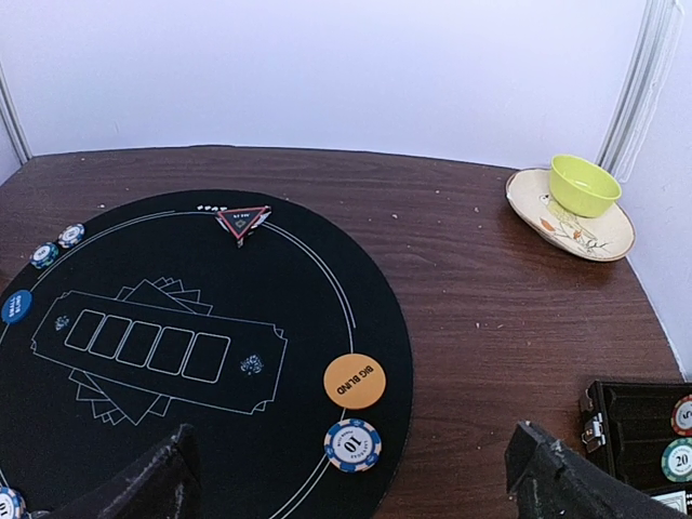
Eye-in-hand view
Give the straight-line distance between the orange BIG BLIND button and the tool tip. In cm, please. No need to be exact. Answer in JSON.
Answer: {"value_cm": 19}
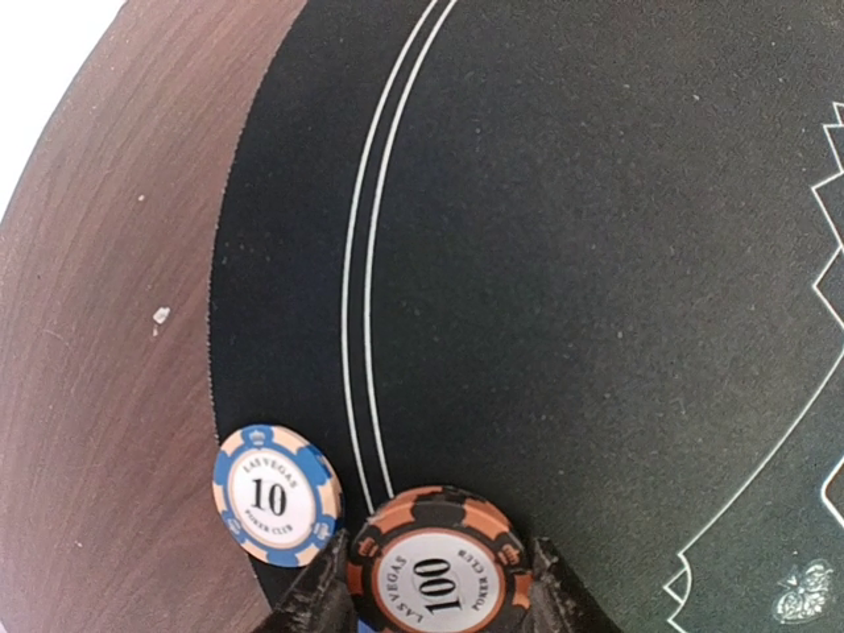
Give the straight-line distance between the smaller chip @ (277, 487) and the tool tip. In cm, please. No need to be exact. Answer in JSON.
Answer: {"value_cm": 4}
